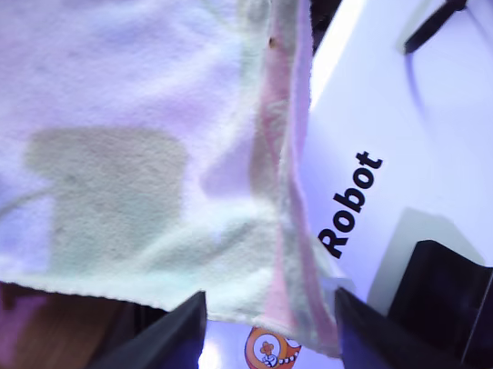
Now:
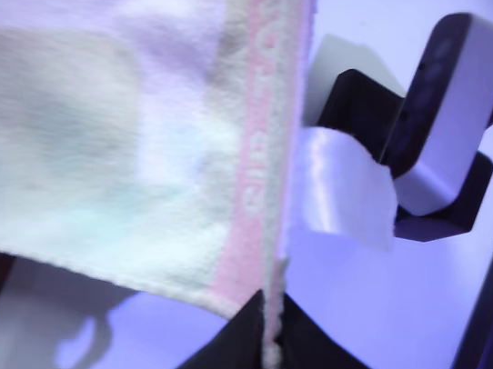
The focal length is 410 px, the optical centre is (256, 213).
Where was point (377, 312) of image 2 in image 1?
out of view
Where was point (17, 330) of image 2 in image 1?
out of view
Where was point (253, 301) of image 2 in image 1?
on the gripper
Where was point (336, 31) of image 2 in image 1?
[416, 205]
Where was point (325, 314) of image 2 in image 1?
out of view
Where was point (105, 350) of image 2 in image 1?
out of view
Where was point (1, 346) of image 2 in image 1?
out of view
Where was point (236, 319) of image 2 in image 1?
on the gripper
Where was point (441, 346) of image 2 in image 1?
out of view
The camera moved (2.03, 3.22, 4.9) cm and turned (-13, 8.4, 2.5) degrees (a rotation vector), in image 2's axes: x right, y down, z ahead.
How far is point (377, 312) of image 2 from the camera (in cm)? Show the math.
In image 1: out of view, so can't triangulate
Estimated depth ≈ 27.7 cm
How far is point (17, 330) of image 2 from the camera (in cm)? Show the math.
In image 1: out of view, so can't triangulate
Estimated depth ≈ 21.2 cm
